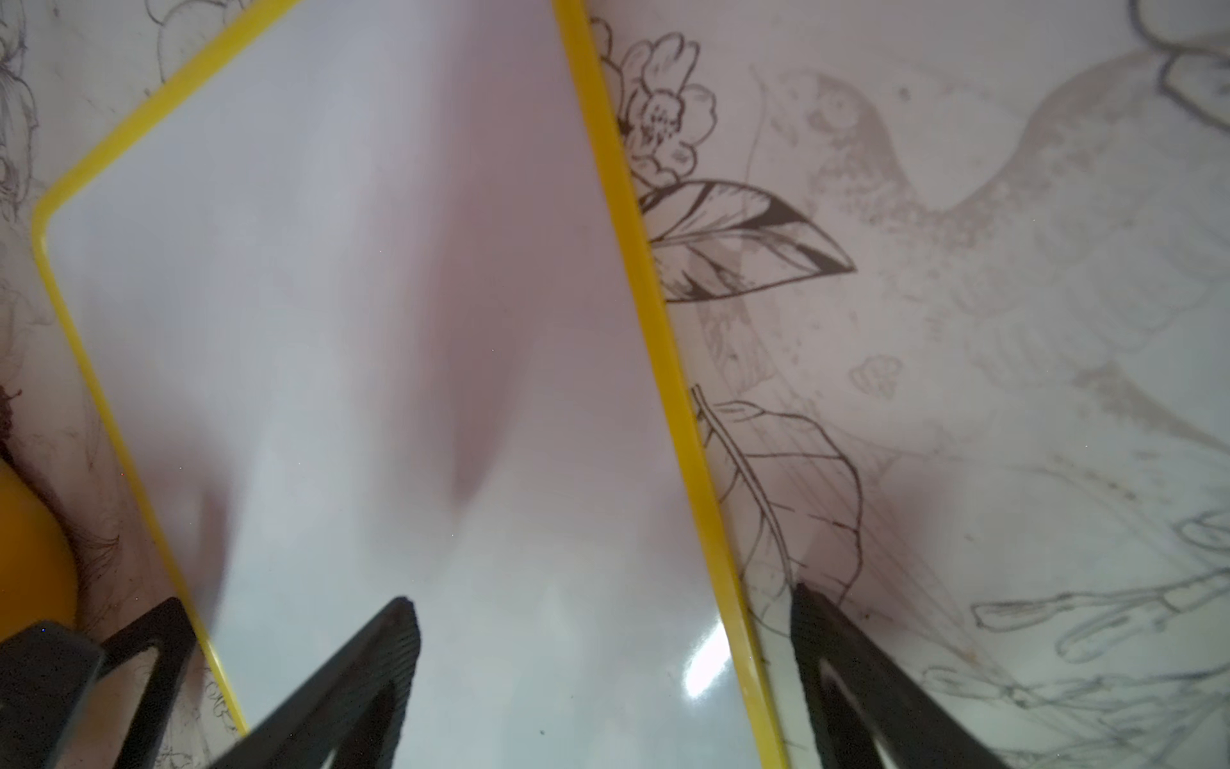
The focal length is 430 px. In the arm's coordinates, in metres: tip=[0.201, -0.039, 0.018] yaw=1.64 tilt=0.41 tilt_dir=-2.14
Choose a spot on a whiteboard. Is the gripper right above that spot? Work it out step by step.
Whiteboard: pixel (339, 270)
Going straight down, the gripper lands at: (626, 579)
Offset right in the picture ~ -0.081 m
Offset up in the picture ~ 0.070 m
Picture right, in the arm's axes = (cos(yaw), sin(yaw)) = (cos(1.64), sin(1.64)) = (-0.069, 0.998)
Picture up, in the arm's axes = (-sin(yaw), cos(yaw)) = (-0.998, -0.069)
Move = offset right * picture right + offset up * picture up = -0.081 * (-0.069, 0.998) + 0.070 * (-0.998, -0.069) = (-0.064, -0.086) m
New position = tip + move = (0.201, -0.039) + (-0.064, -0.086) = (0.137, -0.125) m
Length of the move = sqrt((-0.064)**2 + (-0.086)**2) = 0.107 m
Lined up (within 0.02 m)? 0.107 >= 0.02, so no
